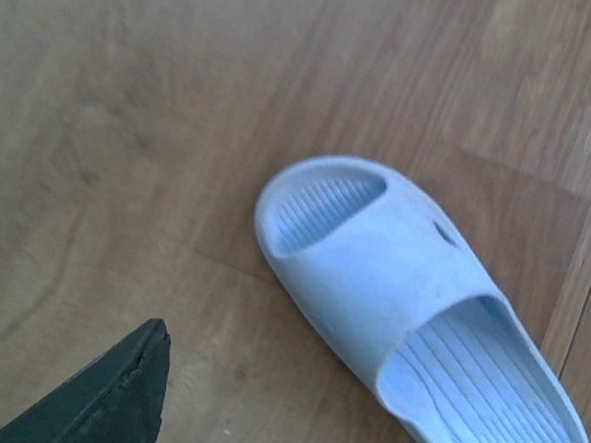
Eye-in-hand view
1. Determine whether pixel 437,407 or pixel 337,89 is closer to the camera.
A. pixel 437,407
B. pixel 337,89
A
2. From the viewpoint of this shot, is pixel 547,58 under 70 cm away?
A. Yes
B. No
A
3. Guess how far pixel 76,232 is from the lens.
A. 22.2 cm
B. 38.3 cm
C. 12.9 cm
B
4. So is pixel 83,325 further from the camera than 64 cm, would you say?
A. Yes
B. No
B
